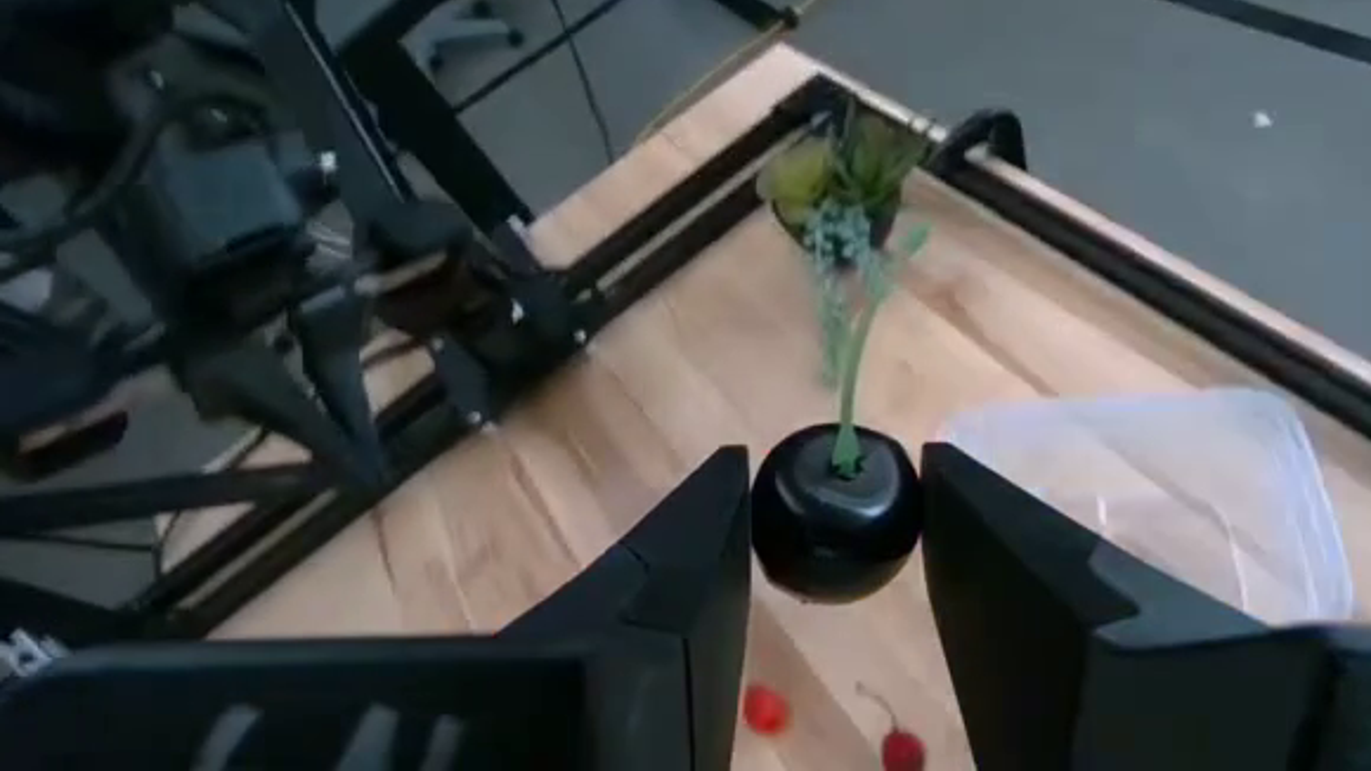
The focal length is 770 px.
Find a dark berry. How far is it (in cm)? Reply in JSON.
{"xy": [833, 509], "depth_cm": 10.3}
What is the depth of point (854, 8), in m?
2.308
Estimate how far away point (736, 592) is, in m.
0.083
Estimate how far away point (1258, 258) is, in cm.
144.9
